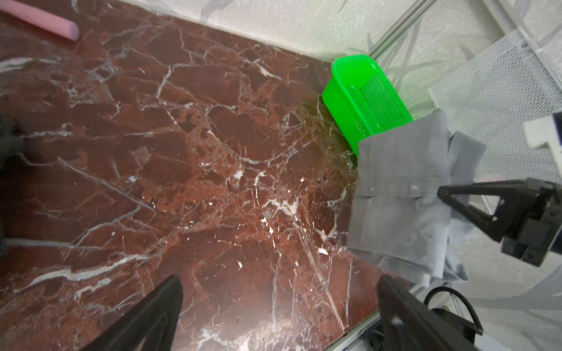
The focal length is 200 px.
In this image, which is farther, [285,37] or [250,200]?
[285,37]

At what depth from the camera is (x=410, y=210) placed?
0.314 m

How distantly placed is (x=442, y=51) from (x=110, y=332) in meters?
0.863

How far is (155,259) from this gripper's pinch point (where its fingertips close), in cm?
27.9

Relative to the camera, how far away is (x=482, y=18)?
1.714ft

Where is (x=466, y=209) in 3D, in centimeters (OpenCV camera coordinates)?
(24.8, 4.4, 26.1)

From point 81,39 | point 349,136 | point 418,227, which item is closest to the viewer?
point 418,227

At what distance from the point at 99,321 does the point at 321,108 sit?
0.616 metres

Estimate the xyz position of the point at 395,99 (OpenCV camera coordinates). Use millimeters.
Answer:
(385, -235, 656)

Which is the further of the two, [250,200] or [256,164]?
[256,164]

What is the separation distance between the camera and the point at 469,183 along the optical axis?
26.9 centimetres

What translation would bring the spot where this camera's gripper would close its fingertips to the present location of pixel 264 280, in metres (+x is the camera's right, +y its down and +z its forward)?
(-0.027, 0.128, 0.264)

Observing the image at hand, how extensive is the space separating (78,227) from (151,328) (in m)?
0.292

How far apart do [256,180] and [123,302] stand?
0.874 feet

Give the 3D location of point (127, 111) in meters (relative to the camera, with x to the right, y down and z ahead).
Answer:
(-0.263, -0.102, 0.339)

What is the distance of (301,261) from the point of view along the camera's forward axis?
404 millimetres

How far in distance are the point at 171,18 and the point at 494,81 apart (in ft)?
2.496

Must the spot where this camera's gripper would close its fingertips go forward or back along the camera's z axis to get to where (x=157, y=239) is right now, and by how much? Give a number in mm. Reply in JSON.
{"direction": "forward", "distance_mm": 207}

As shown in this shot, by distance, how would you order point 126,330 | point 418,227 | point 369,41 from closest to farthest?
point 126,330 → point 418,227 → point 369,41

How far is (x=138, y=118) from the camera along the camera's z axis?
34.3 centimetres

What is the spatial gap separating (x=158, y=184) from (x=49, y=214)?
12.6cm

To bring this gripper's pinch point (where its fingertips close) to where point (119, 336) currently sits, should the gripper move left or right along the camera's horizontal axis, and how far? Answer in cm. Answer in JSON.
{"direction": "left", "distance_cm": 4.9}

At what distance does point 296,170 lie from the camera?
0.476 metres

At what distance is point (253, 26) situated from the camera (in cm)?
55.9

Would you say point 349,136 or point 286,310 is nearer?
point 286,310

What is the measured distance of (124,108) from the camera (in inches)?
13.32

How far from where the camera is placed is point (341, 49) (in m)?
0.719
